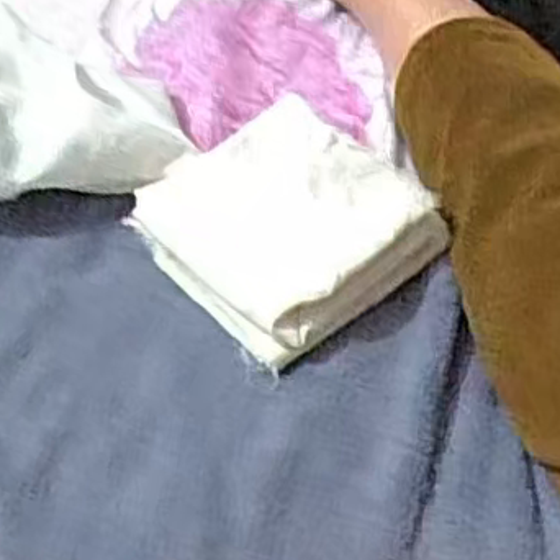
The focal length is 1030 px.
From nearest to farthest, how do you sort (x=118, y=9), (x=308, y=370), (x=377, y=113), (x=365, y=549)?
(x=365, y=549) → (x=308, y=370) → (x=377, y=113) → (x=118, y=9)

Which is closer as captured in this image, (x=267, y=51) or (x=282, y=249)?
(x=282, y=249)

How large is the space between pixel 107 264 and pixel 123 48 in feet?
0.670

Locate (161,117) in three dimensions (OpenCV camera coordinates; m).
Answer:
(-0.073, -0.100, 0.652)

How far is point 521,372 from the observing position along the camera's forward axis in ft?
1.666

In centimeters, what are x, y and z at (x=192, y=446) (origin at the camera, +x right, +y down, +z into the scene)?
(-4.5, 8.6, 53.0)

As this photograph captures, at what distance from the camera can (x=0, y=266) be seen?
0.615m

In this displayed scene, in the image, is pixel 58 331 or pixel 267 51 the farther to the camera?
pixel 267 51

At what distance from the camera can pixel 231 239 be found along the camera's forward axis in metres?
0.580

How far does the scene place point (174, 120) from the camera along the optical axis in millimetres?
668

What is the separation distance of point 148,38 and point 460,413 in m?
0.370

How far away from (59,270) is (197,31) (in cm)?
22.2

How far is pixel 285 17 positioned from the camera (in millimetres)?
748

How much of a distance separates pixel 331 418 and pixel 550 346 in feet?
0.396

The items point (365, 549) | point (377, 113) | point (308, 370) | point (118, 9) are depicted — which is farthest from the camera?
point (118, 9)

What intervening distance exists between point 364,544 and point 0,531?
177 mm

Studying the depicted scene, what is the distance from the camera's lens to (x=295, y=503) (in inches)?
19.80

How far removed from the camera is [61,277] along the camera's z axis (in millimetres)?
606

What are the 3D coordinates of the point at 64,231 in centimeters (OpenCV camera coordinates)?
(-12.8, -2.8, 62.8)

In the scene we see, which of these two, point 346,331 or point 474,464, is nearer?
point 474,464

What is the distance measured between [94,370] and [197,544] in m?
0.120

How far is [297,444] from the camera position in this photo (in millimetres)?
526

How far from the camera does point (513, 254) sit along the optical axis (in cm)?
51.5
